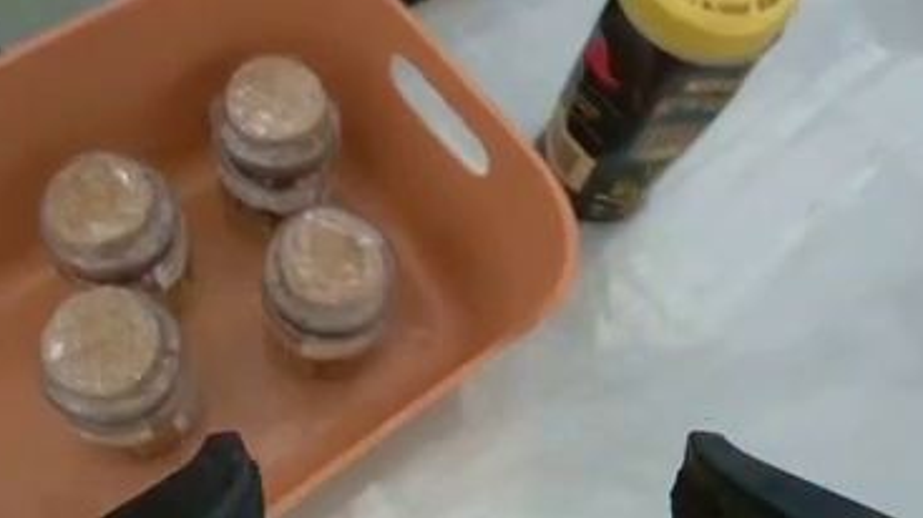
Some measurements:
<question>Is the gripper more to the left than the yellow-lidded jar @ <702, 1> is? (Y/N)</question>
<answer>Y.</answer>
<question>How much do I need to move up or down, in my own frame, to center the gripper on the small grey-topped jar @ <111, 214>? Reply in plain English.</question>
<answer>Shift 1.0 cm up to line up.</answer>
<question>Tell me the along-axis distance from the gripper's tips to the small grey-topped jar @ <111, 214>. Reply in plain English.</question>
<answer>Approximately 13.0 cm.</answer>
<question>distance left right from fingers to the small grey-topped jar @ <111, 214>? Reply in plain English.</question>
<answer>Close to 8.9 cm to the left.</answer>
<question>What is the projected distance from the fingertips to the yellow-lidded jar @ <702, 1> along the approach direction? Reply in plain English.</question>
<answer>Roughly 14.5 cm.</answer>
<question>In the gripper frame, how far must I translate up or down so I'm aligned with the yellow-lidded jar @ <702, 1>? Reply in plain English.</question>
<answer>A correction of 6.6 cm up.</answer>
